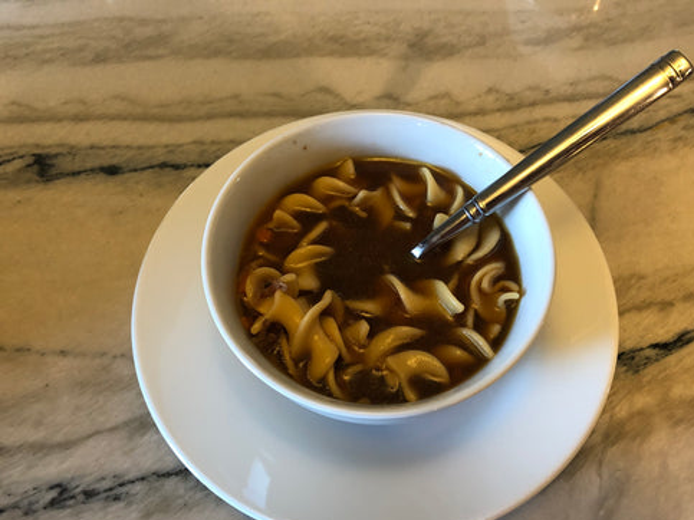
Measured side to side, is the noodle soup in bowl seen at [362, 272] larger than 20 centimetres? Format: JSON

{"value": false}

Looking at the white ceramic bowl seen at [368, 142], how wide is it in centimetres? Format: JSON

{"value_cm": 13}

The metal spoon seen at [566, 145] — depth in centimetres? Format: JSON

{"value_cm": 30}

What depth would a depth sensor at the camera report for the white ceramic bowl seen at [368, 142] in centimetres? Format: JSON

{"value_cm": 33}

